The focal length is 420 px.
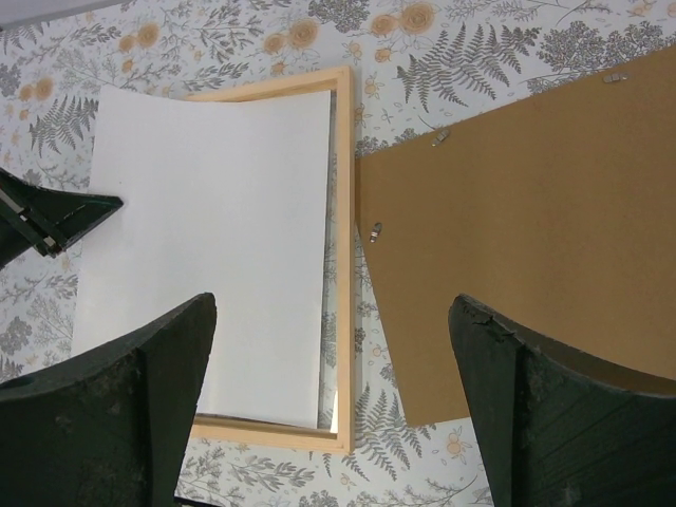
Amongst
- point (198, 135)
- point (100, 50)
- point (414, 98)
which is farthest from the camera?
point (100, 50)

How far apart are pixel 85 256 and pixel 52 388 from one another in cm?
61.4

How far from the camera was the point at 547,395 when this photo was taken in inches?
3.21

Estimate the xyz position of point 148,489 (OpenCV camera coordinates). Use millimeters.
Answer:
(-44, 55, 96)

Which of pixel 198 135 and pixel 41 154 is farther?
pixel 41 154

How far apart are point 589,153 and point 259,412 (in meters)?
0.456

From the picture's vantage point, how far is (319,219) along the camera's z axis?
19.45 inches

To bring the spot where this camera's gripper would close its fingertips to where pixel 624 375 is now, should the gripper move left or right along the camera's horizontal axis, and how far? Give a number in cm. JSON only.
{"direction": "right", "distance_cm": 5.6}

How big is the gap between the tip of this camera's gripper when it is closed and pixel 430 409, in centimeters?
32.8

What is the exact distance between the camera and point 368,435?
1.463 ft

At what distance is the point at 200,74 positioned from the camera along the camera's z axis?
57.9cm

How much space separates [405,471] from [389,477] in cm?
1.9

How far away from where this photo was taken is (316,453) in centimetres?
46.2

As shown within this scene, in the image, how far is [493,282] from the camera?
0.423m

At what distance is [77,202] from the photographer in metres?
0.469

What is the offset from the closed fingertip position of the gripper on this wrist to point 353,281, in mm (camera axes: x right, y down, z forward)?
(21, 12, 315)

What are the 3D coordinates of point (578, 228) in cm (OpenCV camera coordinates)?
(23.9, -2.6, 40.5)

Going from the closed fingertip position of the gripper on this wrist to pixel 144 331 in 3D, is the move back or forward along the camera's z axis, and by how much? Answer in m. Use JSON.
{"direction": "back", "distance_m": 0.043}

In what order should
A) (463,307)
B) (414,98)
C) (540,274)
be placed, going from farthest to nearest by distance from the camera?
(414,98), (540,274), (463,307)

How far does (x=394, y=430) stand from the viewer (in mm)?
438

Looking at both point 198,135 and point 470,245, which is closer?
point 470,245

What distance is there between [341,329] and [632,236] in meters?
0.302

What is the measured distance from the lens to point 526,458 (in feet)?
0.300

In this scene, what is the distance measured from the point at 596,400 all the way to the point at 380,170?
0.428m

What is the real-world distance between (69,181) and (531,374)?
0.726 m

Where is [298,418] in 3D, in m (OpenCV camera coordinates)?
(-0.043, 0.187, 0.473)
